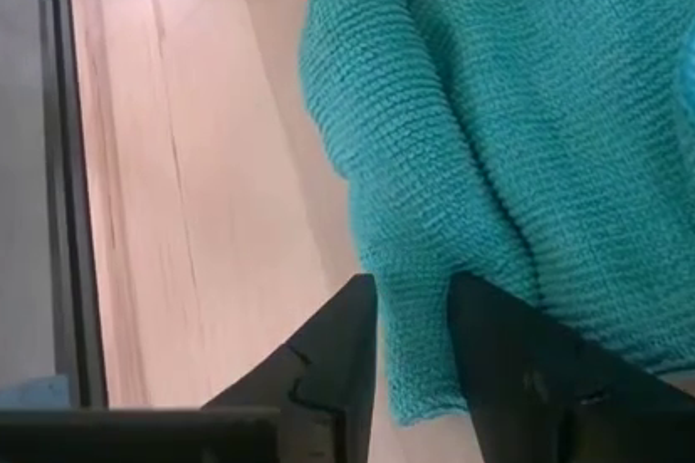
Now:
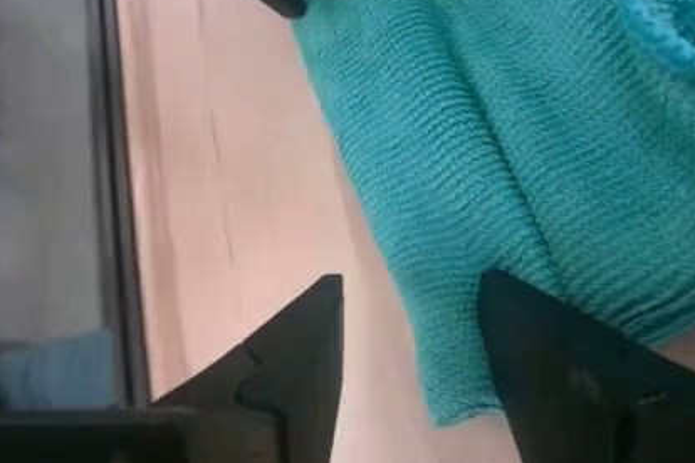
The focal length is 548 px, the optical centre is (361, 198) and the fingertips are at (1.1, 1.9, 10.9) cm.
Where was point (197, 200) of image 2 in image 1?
[157, 223]
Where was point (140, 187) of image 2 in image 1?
[97, 217]
